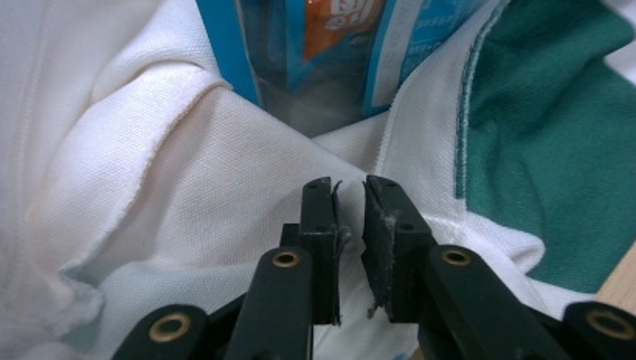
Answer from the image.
1. Given the point at (162, 314) and the white fabric located at (188, 174), return the one farther from the camera. Answer in a sentence.
The white fabric located at (188, 174) lies farther out.
2. For the point at (433, 261) and the point at (45, 337), whose distance to the camera is larger? Answer in a sentence.
The point at (45, 337) is farther.
3. Where along the depth axis is the point at (352, 284), counting from the camera? A rough figure will do. Tell me briefly.
10cm from the camera.
4. From where the camera stands, is the point at (306, 266) or the point at (155, 112) closer? Answer in a sentence.
The nearer one is the point at (306, 266).
